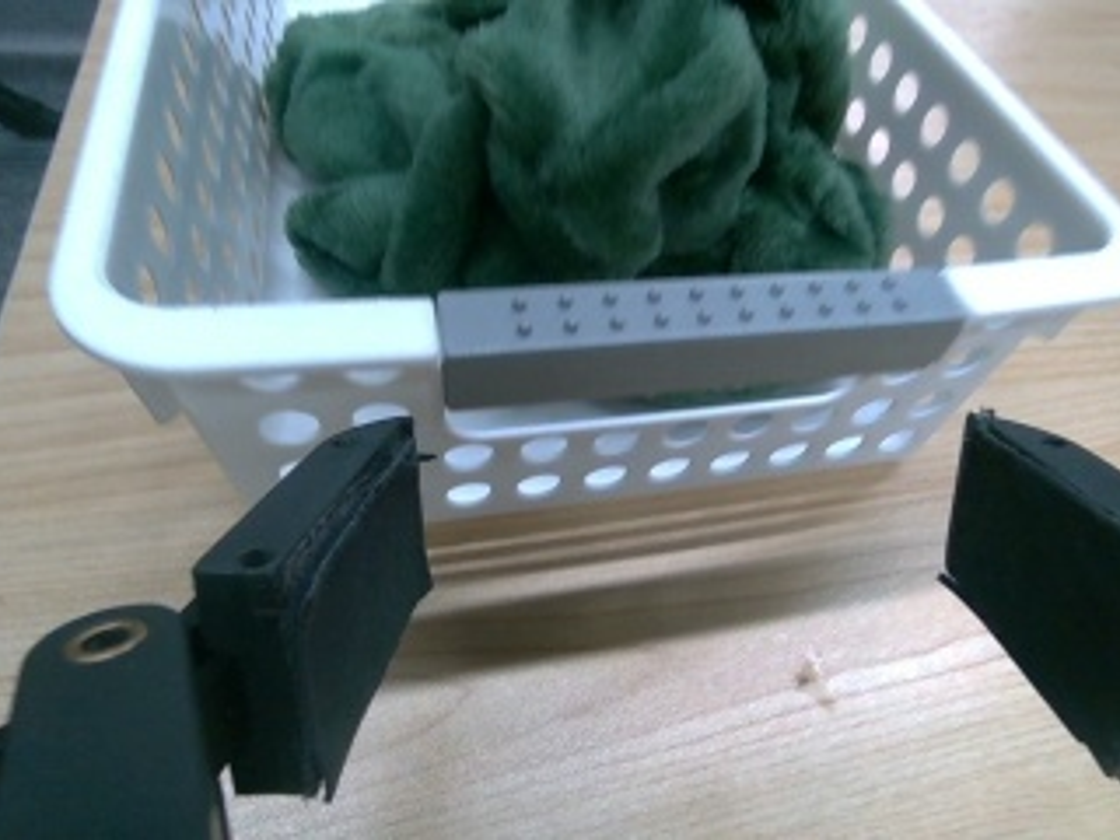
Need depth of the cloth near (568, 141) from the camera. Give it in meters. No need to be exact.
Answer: Approx. 0.13m
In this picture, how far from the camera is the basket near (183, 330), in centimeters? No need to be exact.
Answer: Approx. 9cm
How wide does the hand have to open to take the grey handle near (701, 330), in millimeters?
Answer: Approx. 17mm
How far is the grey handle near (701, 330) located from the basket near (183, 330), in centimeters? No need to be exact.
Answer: Approx. 7cm
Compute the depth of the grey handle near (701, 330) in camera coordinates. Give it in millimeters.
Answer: Approx. 108mm
